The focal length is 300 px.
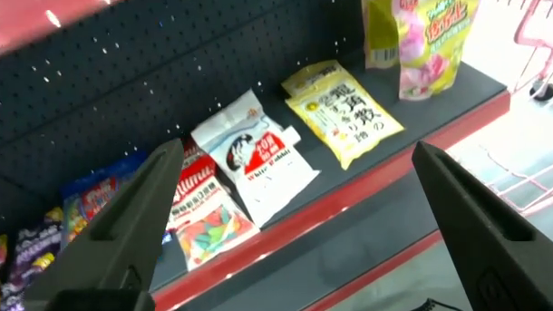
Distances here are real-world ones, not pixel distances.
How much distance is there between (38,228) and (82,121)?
232mm

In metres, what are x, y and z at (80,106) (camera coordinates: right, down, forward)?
(-0.336, -0.084, 0.515)

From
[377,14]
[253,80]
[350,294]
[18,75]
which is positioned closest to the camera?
[18,75]

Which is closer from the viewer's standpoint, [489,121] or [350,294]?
[489,121]

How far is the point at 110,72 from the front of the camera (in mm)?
500

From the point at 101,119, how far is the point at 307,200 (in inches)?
15.73

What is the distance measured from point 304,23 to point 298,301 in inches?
26.25

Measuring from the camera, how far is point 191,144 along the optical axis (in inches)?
24.47

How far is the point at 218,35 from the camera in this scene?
542 millimetres

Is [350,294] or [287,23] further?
[350,294]

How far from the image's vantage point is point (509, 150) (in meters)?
0.994

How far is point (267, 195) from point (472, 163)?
33.48 inches

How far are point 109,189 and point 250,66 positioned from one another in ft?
1.182

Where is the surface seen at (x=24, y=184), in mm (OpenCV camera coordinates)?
(-474, 55, 561)

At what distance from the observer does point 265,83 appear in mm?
653

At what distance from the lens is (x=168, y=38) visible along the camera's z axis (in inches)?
19.99

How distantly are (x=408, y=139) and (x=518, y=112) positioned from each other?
2.772 feet

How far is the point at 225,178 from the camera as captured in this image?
0.539 metres

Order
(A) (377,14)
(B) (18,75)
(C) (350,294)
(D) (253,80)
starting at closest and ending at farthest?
(B) (18,75) → (A) (377,14) → (D) (253,80) → (C) (350,294)

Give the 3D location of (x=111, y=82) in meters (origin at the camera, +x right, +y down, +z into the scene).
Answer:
(-0.279, -0.124, 0.512)

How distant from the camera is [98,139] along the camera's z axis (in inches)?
22.31

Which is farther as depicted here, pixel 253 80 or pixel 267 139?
pixel 253 80

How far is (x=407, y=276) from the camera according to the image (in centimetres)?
84.0
